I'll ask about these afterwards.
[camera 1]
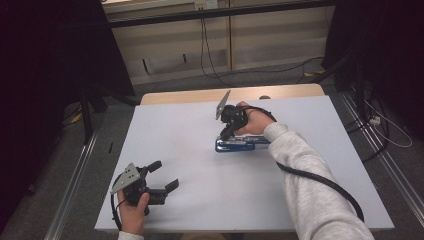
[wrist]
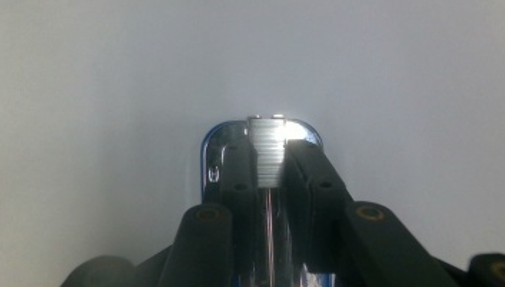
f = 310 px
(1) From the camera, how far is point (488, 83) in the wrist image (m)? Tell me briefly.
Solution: 0.155 m, roughly.
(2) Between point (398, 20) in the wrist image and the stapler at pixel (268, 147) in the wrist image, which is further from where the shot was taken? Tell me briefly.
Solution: Point (398, 20) in the wrist image sits farther back.
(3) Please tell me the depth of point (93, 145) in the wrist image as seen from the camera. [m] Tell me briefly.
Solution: Roughly 0.149 m.
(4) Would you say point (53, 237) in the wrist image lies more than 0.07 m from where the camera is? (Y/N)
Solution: Y
